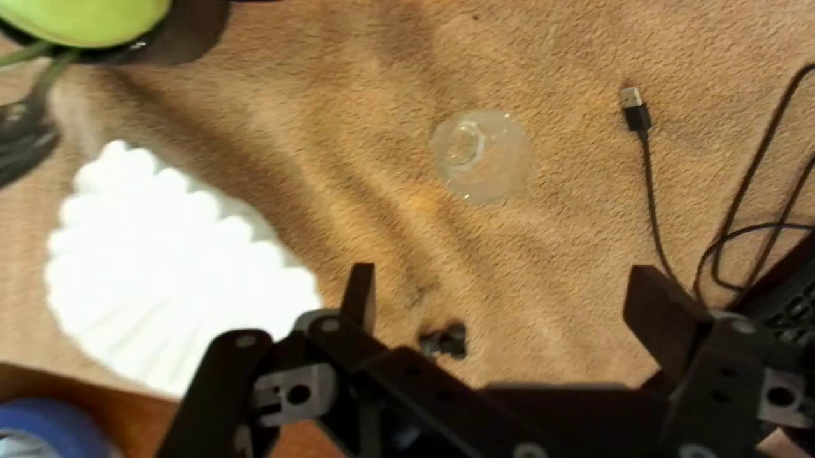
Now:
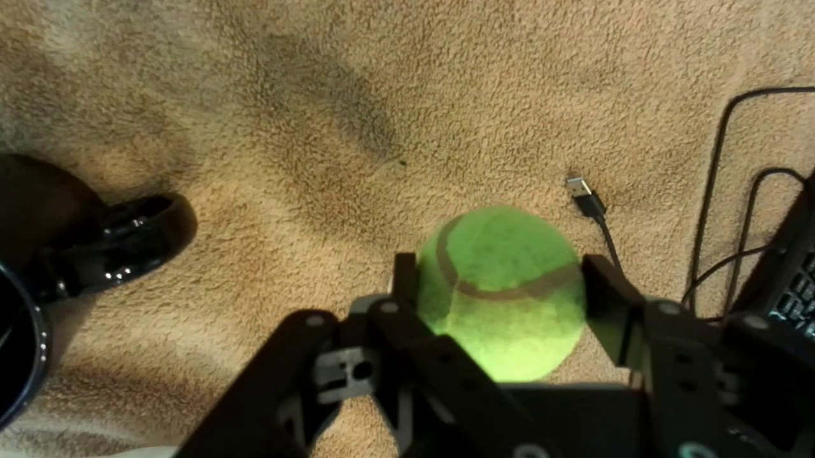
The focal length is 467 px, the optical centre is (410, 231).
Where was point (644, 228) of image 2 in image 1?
[685, 163]
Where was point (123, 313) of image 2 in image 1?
[218, 73]
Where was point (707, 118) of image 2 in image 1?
[777, 71]
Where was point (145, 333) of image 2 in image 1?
[230, 96]
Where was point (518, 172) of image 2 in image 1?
[577, 63]
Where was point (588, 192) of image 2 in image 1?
[638, 103]
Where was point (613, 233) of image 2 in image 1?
[654, 159]
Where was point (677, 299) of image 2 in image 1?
[703, 248]
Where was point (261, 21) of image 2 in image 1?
out of view
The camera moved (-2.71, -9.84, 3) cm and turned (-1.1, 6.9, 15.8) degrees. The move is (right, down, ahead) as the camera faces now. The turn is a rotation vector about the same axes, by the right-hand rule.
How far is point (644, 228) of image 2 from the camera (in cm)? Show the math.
In image 1: (685, 163)
Lens distortion: small
With the camera's turn undone = (685, 163) rotated by (1.1, -6.9, -15.8) degrees = (588, 97)
Parallax in y = 97 - 228 = -131 px
Pixels from centre = 97 - 231 = -134 px
Depth = (focal length * move down - pixels from centre * move ahead) / parallax = (467 * (-9.84) - (-134) * 3) / (-131) = (-4595.28 - (-402)) / (-131) = -4193.28 / (-131) = 32.0 cm
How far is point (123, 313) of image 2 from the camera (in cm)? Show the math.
In image 1: (218, 73)
Lens distortion: small
With the camera's turn undone = (218, 73) rotated by (1.1, -6.9, -15.8) degrees = (107, 123)
Parallax in y = 123 - 313 = -190 px
Pixels from centre = 123 - 231 = -108 px
Depth = (focal length * move down - pixels from centre * move ahead) / parallax = (467 * (-9.84) - (-108) * 3) / (-190) = (-4595.28 - (-324)) / (-190) = -4271.28 / (-190) = 22.5 cm
